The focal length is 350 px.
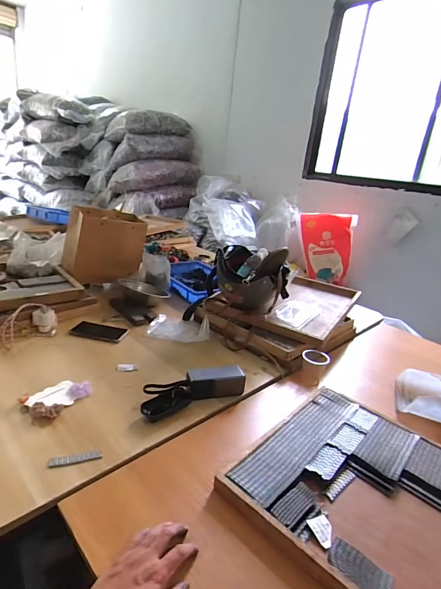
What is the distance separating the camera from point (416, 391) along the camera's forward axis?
894mm

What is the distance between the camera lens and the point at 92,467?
586 millimetres

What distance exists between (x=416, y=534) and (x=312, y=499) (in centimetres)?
15.9

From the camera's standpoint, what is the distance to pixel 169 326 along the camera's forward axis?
3.530 ft

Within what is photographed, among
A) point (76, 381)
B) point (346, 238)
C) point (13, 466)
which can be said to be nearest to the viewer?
point (13, 466)

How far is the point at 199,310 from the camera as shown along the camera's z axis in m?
1.139

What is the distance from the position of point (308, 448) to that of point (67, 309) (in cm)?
79.7

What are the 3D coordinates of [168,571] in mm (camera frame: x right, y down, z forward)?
(-64, 340, 429)

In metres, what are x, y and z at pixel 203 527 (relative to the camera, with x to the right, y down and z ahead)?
(-0.025, 0.340, 0.511)

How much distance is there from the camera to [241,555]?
481 millimetres

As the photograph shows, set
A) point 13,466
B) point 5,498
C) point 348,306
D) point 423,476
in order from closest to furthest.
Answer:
point 5,498 → point 13,466 → point 423,476 → point 348,306

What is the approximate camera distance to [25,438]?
627mm

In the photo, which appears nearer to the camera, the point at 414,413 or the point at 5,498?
the point at 5,498

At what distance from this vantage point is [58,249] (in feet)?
4.289

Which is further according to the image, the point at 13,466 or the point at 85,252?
the point at 85,252

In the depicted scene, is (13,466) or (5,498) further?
(13,466)

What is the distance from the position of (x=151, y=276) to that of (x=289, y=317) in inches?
21.29

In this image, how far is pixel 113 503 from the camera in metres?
0.539

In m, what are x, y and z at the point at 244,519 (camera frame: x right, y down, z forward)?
(0.036, 0.334, 0.521)

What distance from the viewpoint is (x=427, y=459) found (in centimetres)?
65.1

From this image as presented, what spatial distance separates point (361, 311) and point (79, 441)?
3.671 feet

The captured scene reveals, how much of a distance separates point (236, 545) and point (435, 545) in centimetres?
29.8

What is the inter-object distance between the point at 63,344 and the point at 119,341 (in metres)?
0.145
